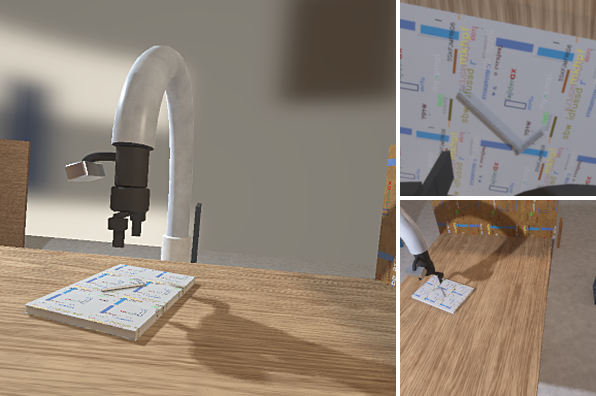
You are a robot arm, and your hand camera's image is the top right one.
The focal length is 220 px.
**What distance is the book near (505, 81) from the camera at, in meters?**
0.166 meters

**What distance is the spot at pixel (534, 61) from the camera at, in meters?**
0.159 meters

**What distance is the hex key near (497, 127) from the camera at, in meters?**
0.175 meters

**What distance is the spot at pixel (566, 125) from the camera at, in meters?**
0.174 meters

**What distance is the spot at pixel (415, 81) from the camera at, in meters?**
0.170 meters

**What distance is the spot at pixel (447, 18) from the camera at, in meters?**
0.153 meters

